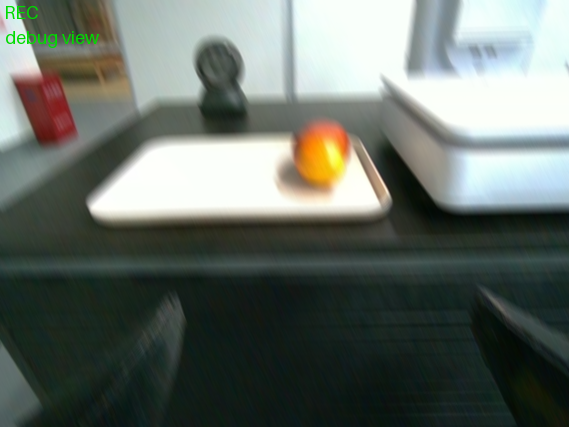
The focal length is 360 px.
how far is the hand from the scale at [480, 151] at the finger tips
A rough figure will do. 258 mm
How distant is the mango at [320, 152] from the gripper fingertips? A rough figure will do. 292 mm
